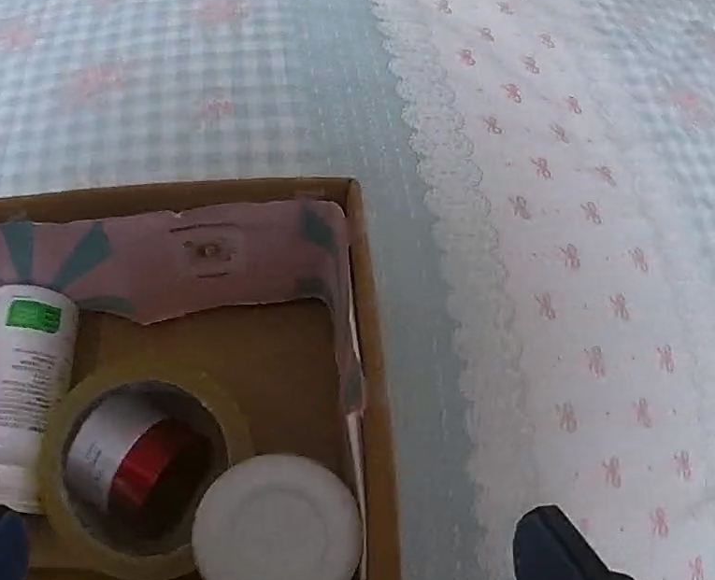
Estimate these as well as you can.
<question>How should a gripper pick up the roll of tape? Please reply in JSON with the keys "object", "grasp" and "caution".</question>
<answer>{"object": "roll of tape", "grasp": "pinch the ring wall with one finger inside the hole and one outside", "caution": "avoid bumping the red and white item in the middle and the round white object beside it"}</answer>
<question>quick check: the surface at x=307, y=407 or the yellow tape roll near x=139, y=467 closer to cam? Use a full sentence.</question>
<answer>Of the surface at x=307, y=407 and the yellow tape roll near x=139, y=467, the shallower in depth is the yellow tape roll near x=139, y=467.</answer>
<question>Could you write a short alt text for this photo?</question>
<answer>An open cardboard box holding a roll of tape and a few other items sits on a patterned fabric with a lace trim.</answer>
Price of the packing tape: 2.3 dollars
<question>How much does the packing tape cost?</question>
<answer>The packing tape costs 2.3 dollars.</answer>
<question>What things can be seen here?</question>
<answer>There is a cardboard box with a roll of clear yellowish tape, a white bottle or tube with a green label, a red and white item and a round white object, all on patterned fabric, plus dark gripper tips at the bottom edge.</answer>
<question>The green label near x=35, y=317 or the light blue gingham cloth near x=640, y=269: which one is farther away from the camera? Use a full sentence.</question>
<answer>For the green label near x=35, y=317 versus the light blue gingham cloth near x=640, y=269, the deeper object is the light blue gingham cloth.</answer>
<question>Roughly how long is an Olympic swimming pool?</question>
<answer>50 metres</answer>
